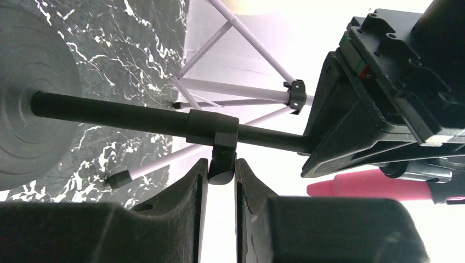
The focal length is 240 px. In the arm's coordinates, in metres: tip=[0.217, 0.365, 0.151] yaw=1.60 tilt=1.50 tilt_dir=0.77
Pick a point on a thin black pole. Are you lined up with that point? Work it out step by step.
Thin black pole: pixel (54, 106)
Going straight down, the gripper lands at: (24, 142)
Error right in the image ≈ 0.024 m
Error up in the image ≈ 0.000 m
Image right, in the arm's axes = (cos(yaw), sin(yaw)) = (cos(1.60), sin(1.60)) = (-0.029, 1.000)
Image up, in the arm's axes = (-sin(yaw), cos(yaw)) = (-1.000, -0.029)
Move = error right × image right + error up × image up = 0.024 × (-0.029, 1.000) + 0.000 × (-1.000, -0.029) = (-0.001, 0.024) m
New position = tip + move = (0.217, 0.365) + (-0.001, 0.024) = (0.216, 0.389) m
Distance to move = √((-0.001)² + 0.024²) = 0.024 m
Lined up (within 0.02 m)? 0.024 ≥ 0.02, so no
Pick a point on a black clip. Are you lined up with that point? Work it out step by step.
Black clip: pixel (296, 89)
Going straight down, the gripper lands at: (24, 142)
Error right in the image ≈ 0.072 m
Error up in the image ≈ -0.271 m (as if seen from straight overhead; perspective puts the point's pixel above the landing spot)
Image right, in the arm's axes = (cos(yaw), sin(yaw)) = (cos(1.60), sin(1.60)) = (-0.029, 1.000)
Image up, in the arm's axes = (-sin(yaw), cos(yaw)) = (-1.000, -0.029)
Move = error right × image right + error up × image up = 0.072 × (-0.029, 1.000) + (-0.271) × (-1.000, -0.029) = (0.269, 0.080) m
New position = tip + move = (0.217, 0.365) + (0.269, 0.080) = (0.486, 0.445) m
Distance to move = √(0.269² + 0.080²) = 0.281 m
Lined up (within 0.02 m)? 0.281 ≥ 0.02, so no
